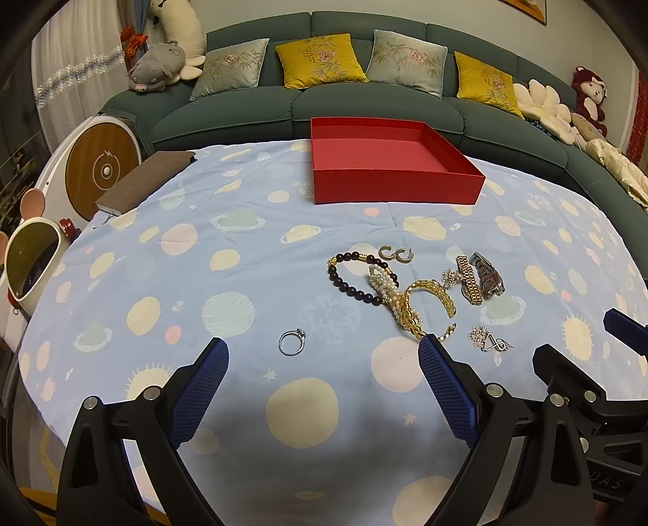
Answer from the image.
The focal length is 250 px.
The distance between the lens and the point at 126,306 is 8.4 in.
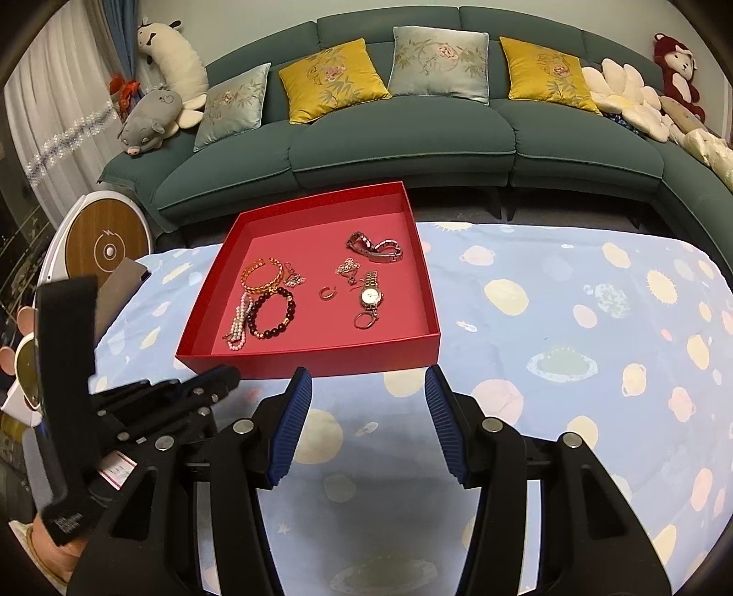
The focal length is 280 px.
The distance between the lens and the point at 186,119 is 39.7 in.
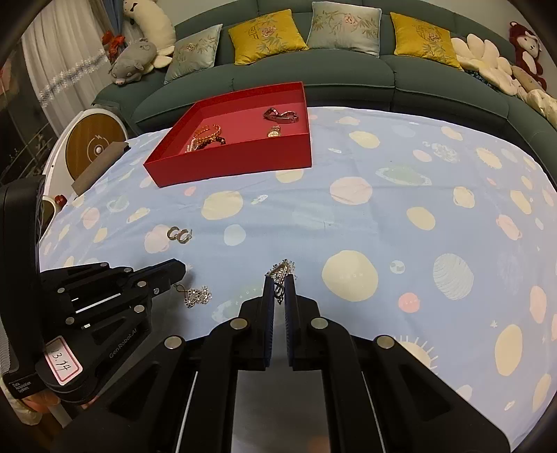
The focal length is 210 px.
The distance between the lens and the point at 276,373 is 5.2 in.
